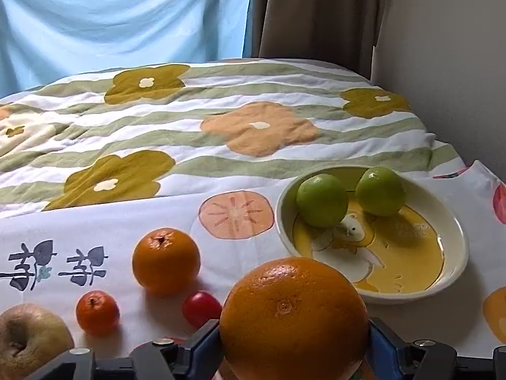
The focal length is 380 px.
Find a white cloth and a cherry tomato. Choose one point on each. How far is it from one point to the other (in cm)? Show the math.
White cloth: pixel (481, 346), depth ≈ 31.4 cm
Cherry tomato: pixel (200, 308), depth ≈ 29.7 cm
Gap in the image plane ≈ 25.2 cm
Depth gap = 31.4 - 29.7 = 1.7 cm
Straight-line distance = √(gap in the image plane² + depth gap²) = √(25.2² + 1.7²) = 25.3 cm
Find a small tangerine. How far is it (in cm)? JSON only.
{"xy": [98, 313], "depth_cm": 27.6}
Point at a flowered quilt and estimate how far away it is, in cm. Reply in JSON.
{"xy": [148, 126], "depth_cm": 90.6}
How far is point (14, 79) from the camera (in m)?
1.22
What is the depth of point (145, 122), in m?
0.92
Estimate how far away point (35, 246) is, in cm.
34.9
